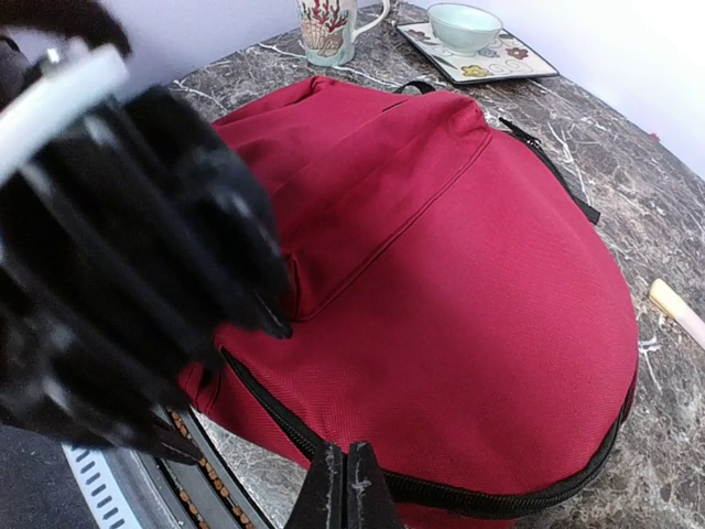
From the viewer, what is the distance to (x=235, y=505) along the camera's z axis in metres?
0.230

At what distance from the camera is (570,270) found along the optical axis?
0.689 feet

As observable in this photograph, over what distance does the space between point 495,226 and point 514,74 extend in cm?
38.6

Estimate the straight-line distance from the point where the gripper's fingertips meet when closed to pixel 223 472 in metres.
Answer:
0.198

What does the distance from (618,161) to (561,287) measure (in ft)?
1.131

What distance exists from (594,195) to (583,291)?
9.52 inches

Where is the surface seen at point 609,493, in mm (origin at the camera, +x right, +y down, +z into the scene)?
(213, 182, 210)

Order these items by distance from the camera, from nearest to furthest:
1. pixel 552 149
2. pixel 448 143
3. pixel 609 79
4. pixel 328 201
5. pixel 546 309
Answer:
pixel 546 309, pixel 328 201, pixel 448 143, pixel 552 149, pixel 609 79

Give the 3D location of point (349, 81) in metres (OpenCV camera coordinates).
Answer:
(0.010, -0.258, 0.488)

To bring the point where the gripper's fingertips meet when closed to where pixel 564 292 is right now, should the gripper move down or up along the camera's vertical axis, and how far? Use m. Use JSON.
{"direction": "up", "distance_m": 0.035}

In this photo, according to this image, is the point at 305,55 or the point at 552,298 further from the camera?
the point at 305,55

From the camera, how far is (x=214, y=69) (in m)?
0.531

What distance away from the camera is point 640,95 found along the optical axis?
44.0 centimetres

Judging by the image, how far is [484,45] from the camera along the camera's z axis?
1.574 ft

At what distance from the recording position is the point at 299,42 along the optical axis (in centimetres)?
56.5

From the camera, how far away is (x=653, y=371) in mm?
258

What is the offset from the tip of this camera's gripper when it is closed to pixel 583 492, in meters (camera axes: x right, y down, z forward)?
(0.187, 0.124, 0.122)

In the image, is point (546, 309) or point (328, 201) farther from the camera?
point (328, 201)

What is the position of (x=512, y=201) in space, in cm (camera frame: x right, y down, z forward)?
(12.1, -4.5, 24.7)

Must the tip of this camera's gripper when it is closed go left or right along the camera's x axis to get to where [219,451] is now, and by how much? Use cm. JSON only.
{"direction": "left", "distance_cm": 9.2}

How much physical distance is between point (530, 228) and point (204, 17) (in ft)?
1.960

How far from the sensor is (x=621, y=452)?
0.742 ft

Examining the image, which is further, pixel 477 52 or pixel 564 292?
pixel 477 52

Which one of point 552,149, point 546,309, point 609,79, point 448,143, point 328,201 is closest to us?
point 546,309

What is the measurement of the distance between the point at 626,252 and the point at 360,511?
40.6cm

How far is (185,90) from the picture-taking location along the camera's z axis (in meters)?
0.501

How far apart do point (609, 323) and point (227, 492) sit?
0.284 meters
